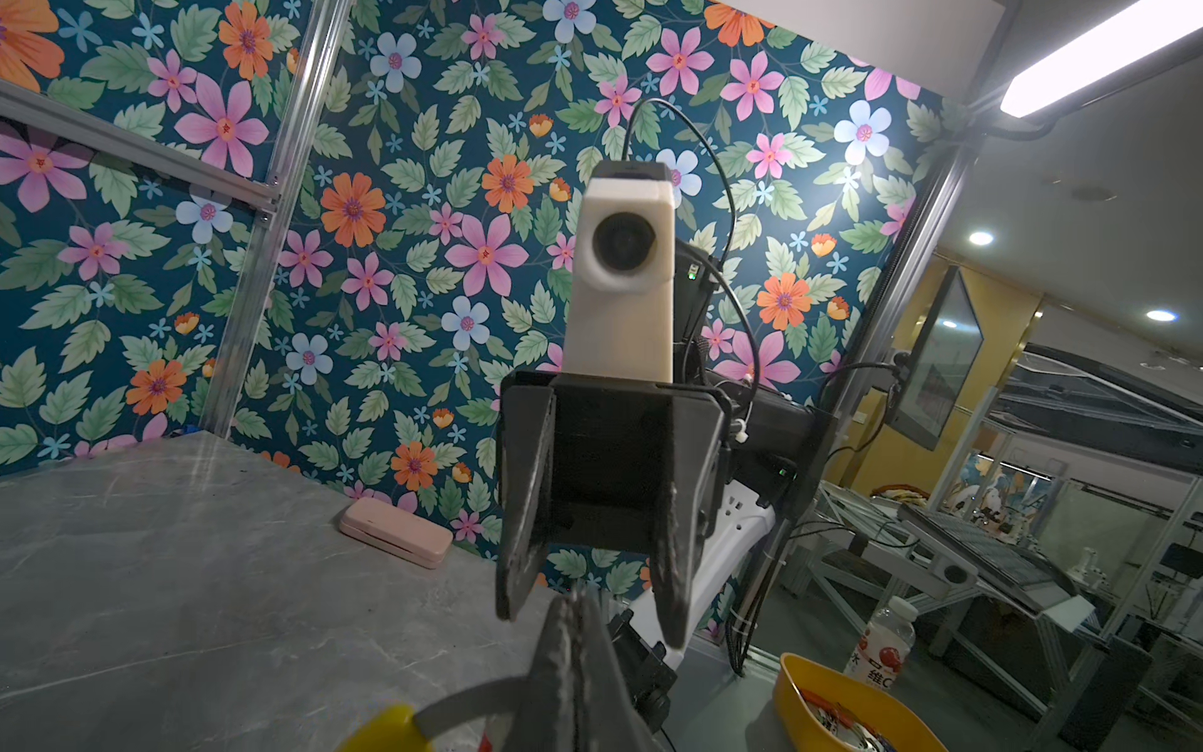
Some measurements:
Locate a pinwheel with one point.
Not in the image

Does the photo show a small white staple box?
No

